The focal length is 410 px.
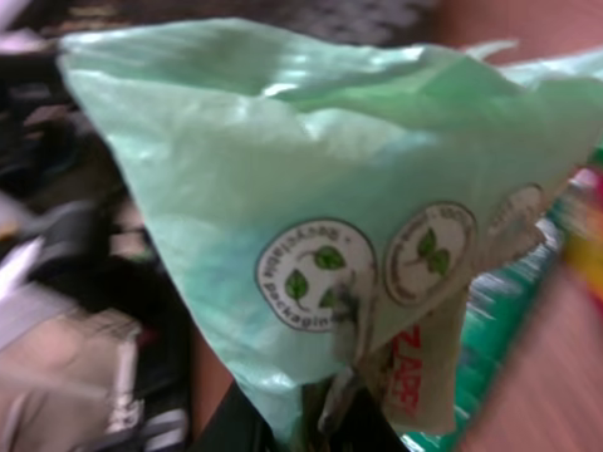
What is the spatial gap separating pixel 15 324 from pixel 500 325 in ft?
1.251

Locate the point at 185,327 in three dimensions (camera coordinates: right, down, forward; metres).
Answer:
(-0.114, 0.099, 0.399)

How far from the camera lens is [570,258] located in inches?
9.89

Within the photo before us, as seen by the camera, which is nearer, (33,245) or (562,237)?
(562,237)

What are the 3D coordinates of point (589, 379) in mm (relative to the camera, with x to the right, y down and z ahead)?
(156, 83, 219)

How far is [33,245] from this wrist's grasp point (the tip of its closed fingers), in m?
0.326

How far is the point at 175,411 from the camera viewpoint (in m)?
0.352

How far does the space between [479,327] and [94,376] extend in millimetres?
1773

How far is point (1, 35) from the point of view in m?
0.336

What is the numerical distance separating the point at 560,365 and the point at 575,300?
0.131 ft

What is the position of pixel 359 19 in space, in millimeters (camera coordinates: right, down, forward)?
(59, -210, 412)

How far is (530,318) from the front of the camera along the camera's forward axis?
249 millimetres

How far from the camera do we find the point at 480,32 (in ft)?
1.284

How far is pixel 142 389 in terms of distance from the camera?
0.375m

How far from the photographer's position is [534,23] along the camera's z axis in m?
0.358

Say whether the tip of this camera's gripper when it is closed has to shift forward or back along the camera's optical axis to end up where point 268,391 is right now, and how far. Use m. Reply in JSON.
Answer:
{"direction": "back", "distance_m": 0.030}

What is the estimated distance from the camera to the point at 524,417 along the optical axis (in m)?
0.227

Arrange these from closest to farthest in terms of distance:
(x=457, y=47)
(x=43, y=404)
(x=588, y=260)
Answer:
(x=588, y=260), (x=457, y=47), (x=43, y=404)

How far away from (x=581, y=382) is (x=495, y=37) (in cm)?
30.6

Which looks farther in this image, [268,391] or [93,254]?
[93,254]

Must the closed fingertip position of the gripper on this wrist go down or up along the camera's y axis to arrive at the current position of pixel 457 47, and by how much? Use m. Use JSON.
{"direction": "up", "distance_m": 0.211}

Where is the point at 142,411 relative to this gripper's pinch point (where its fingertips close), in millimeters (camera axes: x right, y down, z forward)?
(-142, 131, 267)

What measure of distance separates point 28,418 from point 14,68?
2077 millimetres

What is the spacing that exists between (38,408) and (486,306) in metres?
2.114

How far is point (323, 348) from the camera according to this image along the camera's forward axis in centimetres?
6.3

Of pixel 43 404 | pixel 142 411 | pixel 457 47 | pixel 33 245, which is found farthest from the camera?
pixel 43 404

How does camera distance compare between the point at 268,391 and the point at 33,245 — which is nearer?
the point at 268,391
